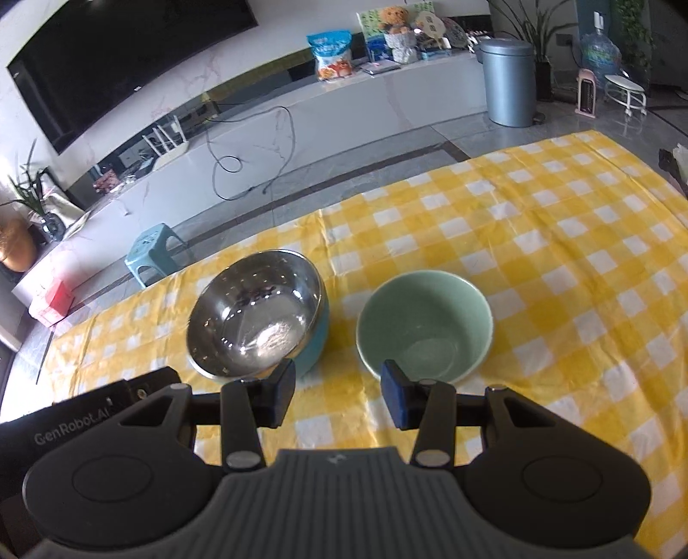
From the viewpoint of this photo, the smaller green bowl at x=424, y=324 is 25.8cm away.
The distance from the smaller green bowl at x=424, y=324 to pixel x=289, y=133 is 126.1cm.
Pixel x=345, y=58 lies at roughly 122.2cm from the camera.
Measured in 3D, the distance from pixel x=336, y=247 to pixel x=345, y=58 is 133.3cm.
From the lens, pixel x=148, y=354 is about 36.3cm away.
